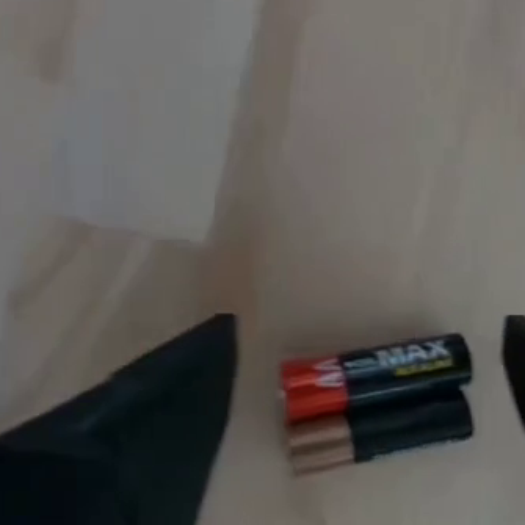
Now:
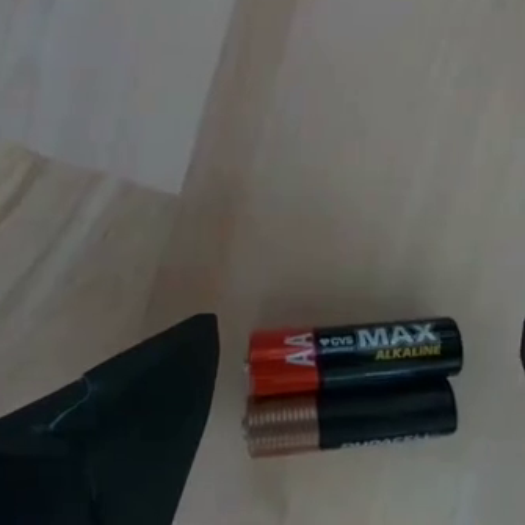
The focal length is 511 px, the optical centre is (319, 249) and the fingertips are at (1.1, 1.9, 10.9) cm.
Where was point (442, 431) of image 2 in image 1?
[461, 436]
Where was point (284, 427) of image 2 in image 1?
[321, 445]
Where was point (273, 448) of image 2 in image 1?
[313, 466]
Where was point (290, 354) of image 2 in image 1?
[320, 378]
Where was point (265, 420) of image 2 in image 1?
[303, 440]
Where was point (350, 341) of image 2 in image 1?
[371, 362]
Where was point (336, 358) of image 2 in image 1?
[360, 378]
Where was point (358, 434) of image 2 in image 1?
[386, 445]
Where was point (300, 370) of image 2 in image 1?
[330, 392]
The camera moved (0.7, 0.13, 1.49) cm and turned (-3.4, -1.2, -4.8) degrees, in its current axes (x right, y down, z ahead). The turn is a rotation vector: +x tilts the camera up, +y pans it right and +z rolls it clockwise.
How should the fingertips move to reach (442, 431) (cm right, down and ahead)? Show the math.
Match in image 1: (461, 436)
Lens distortion: small
Corrected for the turn = (461, 436) rotated by (3.4, 1.2, 4.8) degrees = (455, 415)
Shift in y = 415 − 431 = -16 px
Pixels from centre = 415 − 249 = 166 px
Depth = (focal length × move down − pixels from centre × move ahead) / shift = (511 × 0.13 − 166 × 1.49) / (-16) = (66.43 − 247.34) / (-16) = -180.91 / (-16) = 11.3 cm
Right of the camera = (x − centre x) × depth / focal length = (442 − 319) × 11.3 / 511 = 2.7 cm
Down from the camera = (y − centre y) × depth / focal length = (431 − 249) × 11.3 / 511 = 4.0 cm
From the fingertips = (right, down, depth) − fingertips = (2.7, 4.0, 11.3) − (1.1, 1.9, 10.9) = (1.6, 2.1, 0.4) cm
Between the fingers? no
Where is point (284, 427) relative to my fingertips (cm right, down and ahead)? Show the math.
Match in image 1: (321, 445)
Lens distortion: small
Corrected for the turn = (321, 445) rotated by (3.4, 1.2, 4.8) degrees = (317, 411)
Shift in x = 317 − 284 = 33 px
Pixels from centre = 317 − 319 = -2 px
Depth = (focal length × move right − pixels from centre × move ahead) / shift = (511 × 0.7 − (-2) × 1.49) / 33 = (357.7 − (-2.98)) / 33 = 360.68 / 33 = 10.9 cm
Right of the camera = (x − centre x) × depth / focal length = (284 − 319) × 10.9 / 511 = -0.7 cm
Down from the camera = (y − centre y) × depth / focal length = (427 − 249) × 10.9 / 511 = 3.8 cm
From the fingertips = (right, down, depth) − fingertips = (-0.7, 3.8, 10.9) − (1.1, 1.9, 10.9) = (-1.8, 1.9, 0.0) cm
Between the fingers? no
